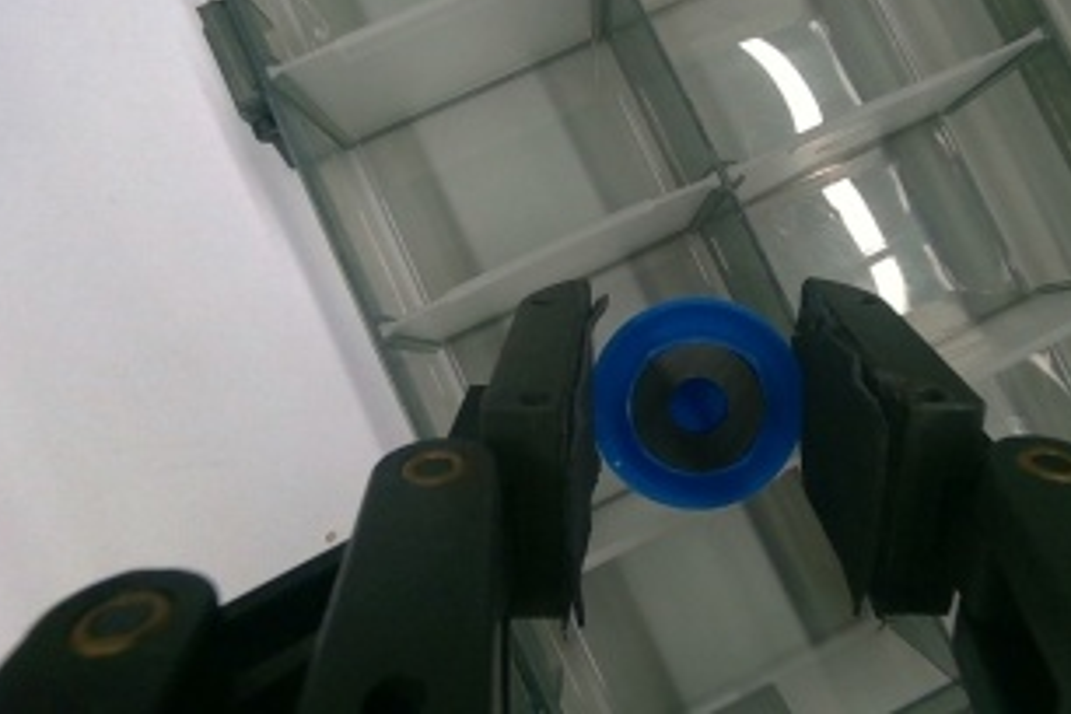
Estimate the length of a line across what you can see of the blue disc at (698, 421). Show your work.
Real size ~ 2.5 cm
Edges: (698, 299), (698, 505)
Size in pixels = 505 - 299 = 206 px
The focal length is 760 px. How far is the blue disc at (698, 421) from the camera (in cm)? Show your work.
Depth = focal length * real size / size in pixels = 760 * 2.5 / 206 = 9.2 cm
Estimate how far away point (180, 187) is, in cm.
16.7
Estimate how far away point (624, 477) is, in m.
0.092
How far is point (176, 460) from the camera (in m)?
0.162
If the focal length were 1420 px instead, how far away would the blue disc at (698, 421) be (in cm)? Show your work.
Depth = focal length * real size / size in pixels = 1420 * 2.5 / 206 = 17.2 cm
